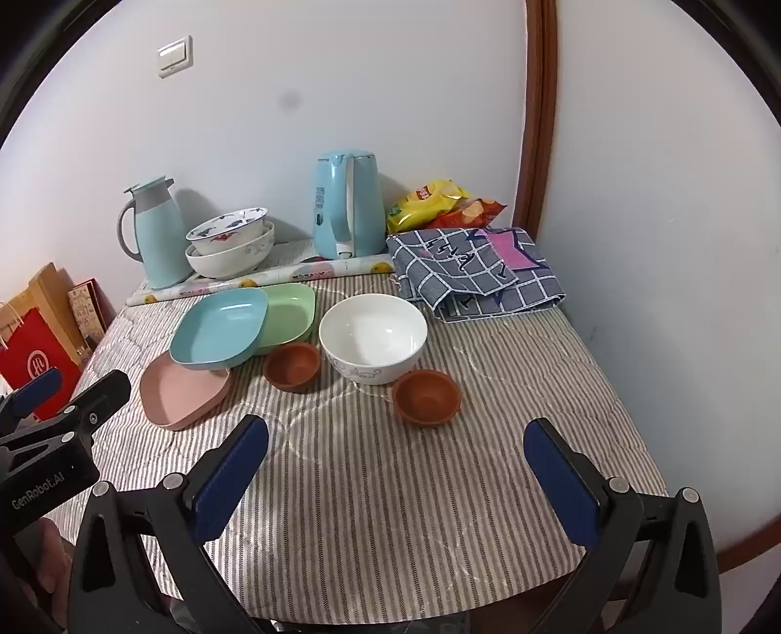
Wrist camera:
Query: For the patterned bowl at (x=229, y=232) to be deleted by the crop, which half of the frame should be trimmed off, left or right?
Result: left
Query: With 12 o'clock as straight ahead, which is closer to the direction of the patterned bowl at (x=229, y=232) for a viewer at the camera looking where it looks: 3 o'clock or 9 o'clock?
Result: 9 o'clock
